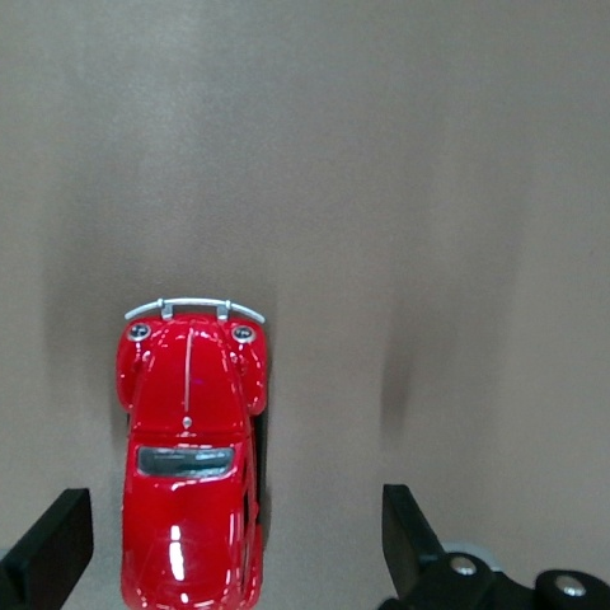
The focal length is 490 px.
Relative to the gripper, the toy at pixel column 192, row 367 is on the left.
